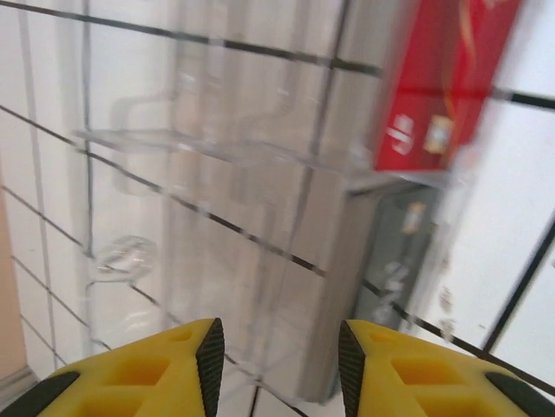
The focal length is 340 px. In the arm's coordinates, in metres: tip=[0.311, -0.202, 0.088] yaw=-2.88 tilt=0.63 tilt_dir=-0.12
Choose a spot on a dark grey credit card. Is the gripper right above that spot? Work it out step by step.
Dark grey credit card: at (395, 268)
Spot straight below the gripper: (323, 298)
Offset right in the image ≈ 0.017 m
Offset up in the image ≈ 0.006 m
Image right, in the arm's axes = (cos(yaw), sin(yaw)) = (cos(-2.88), sin(-2.88)) = (-0.966, -0.259)
Image up, in the arm's axes = (-sin(yaw), cos(yaw)) = (0.259, -0.966)
Move = offset right × image right + offset up × image up = 0.017 × (-0.966, -0.259) + 0.006 × (0.259, -0.966) = (-0.015, -0.010) m
Goal = tip + move = (0.311, -0.202) + (-0.015, -0.010) = (0.296, -0.212) m
Length of the move = √((-0.015)² + (-0.010)²) = 0.018 m
Lined up (within 0.02 m)? 0.018 < 0.02, so yes
